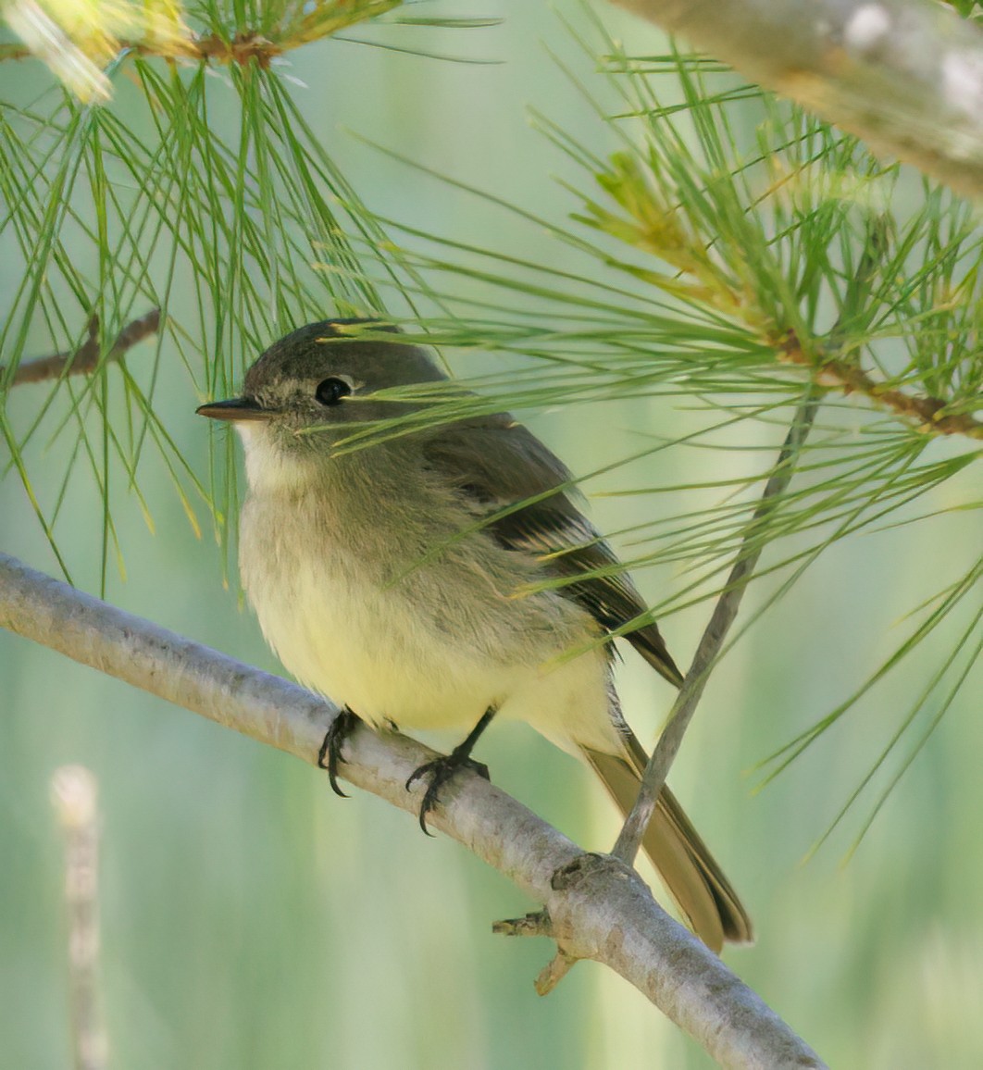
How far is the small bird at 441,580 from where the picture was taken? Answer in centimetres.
36.0 centimetres
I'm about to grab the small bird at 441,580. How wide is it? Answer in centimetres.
5.8 centimetres
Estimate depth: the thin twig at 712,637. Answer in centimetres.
30.4 centimetres
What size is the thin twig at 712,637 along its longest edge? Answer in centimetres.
7.2 centimetres
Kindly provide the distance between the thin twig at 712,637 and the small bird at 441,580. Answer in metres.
0.069 metres
